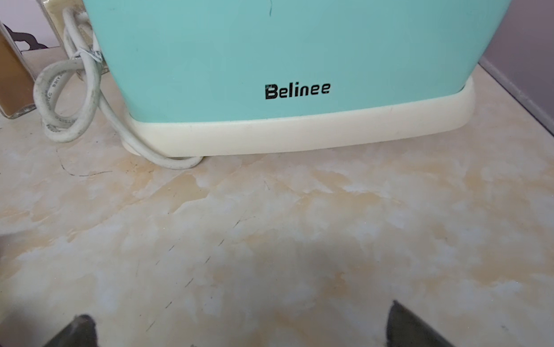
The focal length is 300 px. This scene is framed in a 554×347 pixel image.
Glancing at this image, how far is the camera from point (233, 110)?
21.0cm

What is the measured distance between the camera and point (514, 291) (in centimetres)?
19.0

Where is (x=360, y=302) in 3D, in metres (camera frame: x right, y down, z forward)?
(0.046, 0.068, 0.182)

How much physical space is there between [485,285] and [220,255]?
0.16m

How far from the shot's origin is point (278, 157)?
0.805 ft

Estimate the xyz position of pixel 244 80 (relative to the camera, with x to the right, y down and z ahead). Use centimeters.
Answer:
(-2.3, -5.8, 19.6)

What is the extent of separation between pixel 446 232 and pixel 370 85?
4.02 inches

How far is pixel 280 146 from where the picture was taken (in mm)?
229

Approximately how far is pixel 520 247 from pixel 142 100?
258mm

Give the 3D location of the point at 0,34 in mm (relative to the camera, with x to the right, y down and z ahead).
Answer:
(-241, -113, 229)

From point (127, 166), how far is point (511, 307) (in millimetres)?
268

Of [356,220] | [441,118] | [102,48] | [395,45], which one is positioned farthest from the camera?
[441,118]

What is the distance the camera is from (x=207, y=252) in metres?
0.20

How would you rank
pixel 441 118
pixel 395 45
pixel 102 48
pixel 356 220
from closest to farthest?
pixel 102 48 < pixel 395 45 < pixel 356 220 < pixel 441 118

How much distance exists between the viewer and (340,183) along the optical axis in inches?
9.12

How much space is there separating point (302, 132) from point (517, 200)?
0.499ft

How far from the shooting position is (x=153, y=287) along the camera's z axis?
181 millimetres

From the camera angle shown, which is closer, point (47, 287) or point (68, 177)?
point (47, 287)

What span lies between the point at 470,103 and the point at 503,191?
0.06 m

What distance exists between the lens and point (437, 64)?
8.19 inches

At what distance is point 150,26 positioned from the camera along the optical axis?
16.4 centimetres

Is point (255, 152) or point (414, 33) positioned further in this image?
point (255, 152)

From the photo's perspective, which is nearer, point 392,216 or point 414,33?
point 414,33
